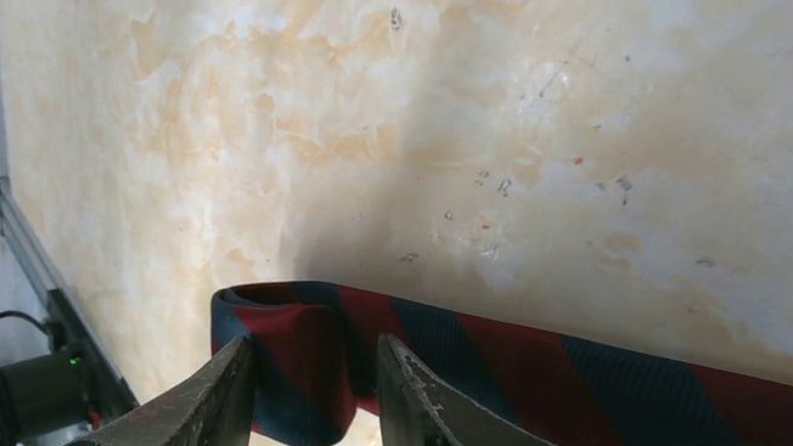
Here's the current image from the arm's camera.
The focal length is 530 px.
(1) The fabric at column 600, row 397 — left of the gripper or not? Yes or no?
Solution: No.
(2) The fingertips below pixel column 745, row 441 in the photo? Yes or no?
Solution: No.
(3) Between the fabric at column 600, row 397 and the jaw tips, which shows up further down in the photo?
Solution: The fabric at column 600, row 397.
